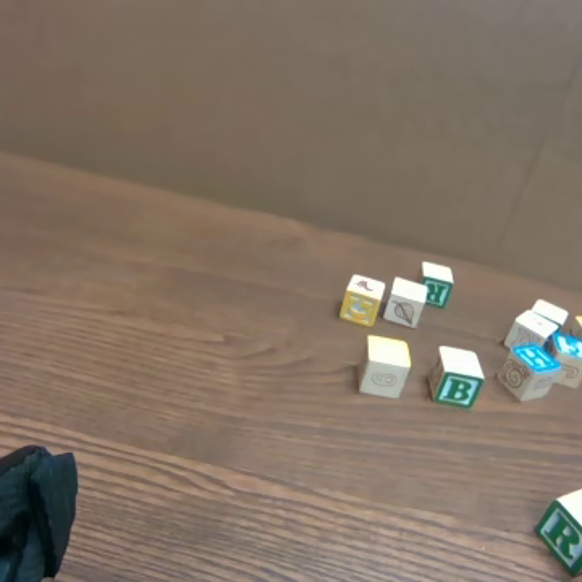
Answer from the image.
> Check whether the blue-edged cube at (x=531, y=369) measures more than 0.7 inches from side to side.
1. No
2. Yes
2
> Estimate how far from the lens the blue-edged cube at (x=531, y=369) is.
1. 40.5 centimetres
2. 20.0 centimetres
1
